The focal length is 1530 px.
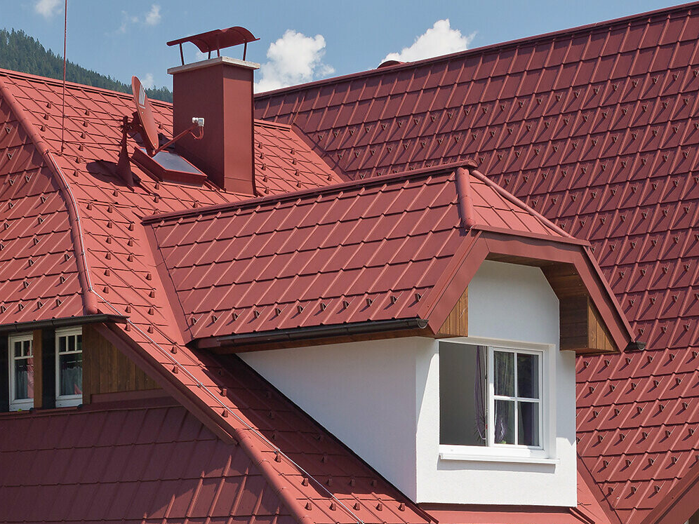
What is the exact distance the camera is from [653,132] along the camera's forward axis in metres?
20.0

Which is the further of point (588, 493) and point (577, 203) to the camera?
point (577, 203)

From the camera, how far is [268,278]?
1598cm

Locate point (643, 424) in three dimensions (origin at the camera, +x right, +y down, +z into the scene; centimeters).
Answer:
(325, 180, 1695)

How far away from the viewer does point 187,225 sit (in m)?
17.6

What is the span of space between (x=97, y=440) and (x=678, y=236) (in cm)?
759

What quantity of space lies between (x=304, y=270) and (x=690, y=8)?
27.0ft

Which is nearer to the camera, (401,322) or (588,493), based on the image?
(401,322)

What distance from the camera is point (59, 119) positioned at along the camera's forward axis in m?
19.9

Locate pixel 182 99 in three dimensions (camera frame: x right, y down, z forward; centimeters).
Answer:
(-236, -229, 2156)

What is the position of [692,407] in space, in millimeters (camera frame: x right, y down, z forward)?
(3725, 1587, 16652)

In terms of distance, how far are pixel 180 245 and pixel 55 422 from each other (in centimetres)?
252

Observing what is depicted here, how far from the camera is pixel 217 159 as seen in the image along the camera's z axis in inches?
812

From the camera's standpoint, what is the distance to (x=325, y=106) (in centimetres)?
2481

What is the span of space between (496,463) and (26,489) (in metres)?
4.87

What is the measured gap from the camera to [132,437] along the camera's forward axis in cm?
1523

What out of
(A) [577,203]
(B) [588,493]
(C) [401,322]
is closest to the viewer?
(C) [401,322]

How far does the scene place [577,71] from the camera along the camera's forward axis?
854 inches

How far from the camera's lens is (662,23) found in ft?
69.8

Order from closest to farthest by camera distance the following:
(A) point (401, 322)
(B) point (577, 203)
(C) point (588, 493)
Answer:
(A) point (401, 322) → (C) point (588, 493) → (B) point (577, 203)

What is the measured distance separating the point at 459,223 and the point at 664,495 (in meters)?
3.83

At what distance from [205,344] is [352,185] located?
2.43m
